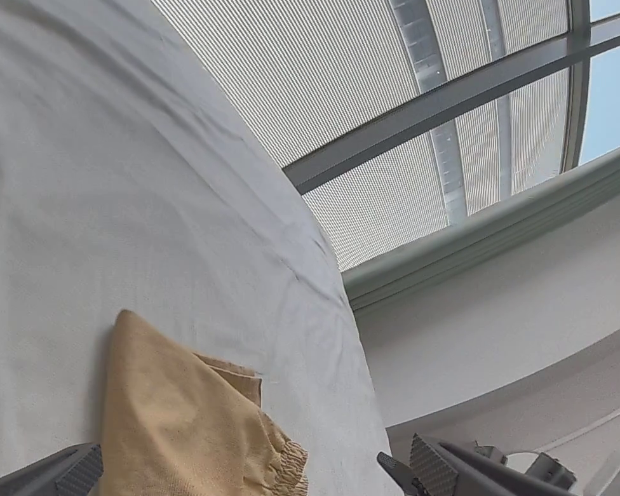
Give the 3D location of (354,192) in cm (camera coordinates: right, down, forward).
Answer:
(22.0, -27.3, 162.6)

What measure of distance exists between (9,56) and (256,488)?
0.50m

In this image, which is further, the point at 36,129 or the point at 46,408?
the point at 36,129

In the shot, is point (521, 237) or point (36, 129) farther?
point (521, 237)

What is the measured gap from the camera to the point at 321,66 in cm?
122.6

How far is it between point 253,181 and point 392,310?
5.275ft

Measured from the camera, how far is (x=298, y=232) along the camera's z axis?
108.0 cm

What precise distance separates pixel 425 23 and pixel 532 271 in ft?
5.17

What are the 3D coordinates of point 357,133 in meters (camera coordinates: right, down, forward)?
(0.224, -0.519, 1.481)

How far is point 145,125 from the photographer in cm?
42.5

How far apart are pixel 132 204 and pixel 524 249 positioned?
7.725 ft

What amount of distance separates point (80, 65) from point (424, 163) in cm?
153.2

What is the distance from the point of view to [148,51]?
0.56 m

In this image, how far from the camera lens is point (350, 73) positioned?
4.189 feet

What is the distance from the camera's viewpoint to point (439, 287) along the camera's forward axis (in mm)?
2136

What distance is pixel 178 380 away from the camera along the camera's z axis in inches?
9.10

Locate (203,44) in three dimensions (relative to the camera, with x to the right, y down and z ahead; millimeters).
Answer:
(-345, -723, 1027)

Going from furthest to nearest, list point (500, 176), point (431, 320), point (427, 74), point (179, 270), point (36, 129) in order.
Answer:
point (431, 320)
point (500, 176)
point (427, 74)
point (179, 270)
point (36, 129)

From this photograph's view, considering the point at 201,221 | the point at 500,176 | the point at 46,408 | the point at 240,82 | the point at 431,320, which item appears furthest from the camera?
the point at 431,320

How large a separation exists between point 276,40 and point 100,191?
1.07 m

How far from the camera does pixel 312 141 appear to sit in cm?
147.7

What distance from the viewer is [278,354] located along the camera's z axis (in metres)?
0.51

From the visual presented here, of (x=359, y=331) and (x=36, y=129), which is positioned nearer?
(x=36, y=129)
